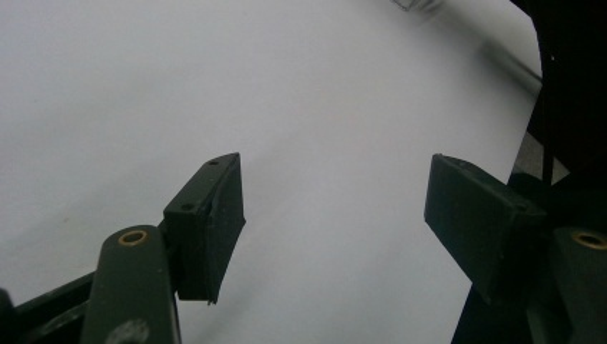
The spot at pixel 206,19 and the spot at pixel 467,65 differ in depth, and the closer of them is the spot at pixel 206,19.
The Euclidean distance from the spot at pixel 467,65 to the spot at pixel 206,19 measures 26.6 cm.
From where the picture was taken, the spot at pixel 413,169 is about 22.9 cm away.
